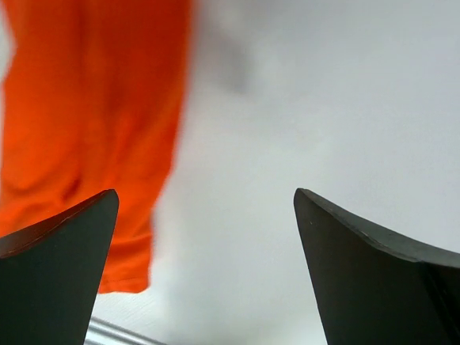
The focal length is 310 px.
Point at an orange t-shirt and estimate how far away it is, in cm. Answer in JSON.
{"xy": [95, 108], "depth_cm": 19.2}
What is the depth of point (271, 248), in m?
0.289
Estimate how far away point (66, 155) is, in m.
0.208
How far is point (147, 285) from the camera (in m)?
0.302
